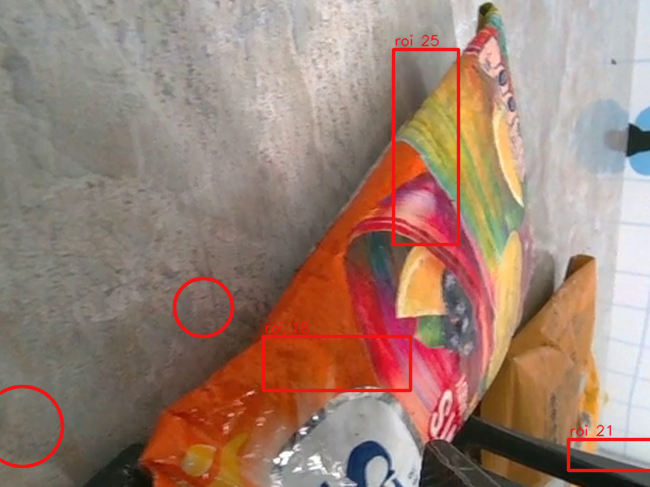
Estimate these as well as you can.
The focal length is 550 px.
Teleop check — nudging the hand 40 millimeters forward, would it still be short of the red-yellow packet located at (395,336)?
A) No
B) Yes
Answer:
A)
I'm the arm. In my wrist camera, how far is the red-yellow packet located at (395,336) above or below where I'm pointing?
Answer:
14 millimeters up
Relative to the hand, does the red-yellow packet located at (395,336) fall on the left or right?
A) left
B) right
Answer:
B)
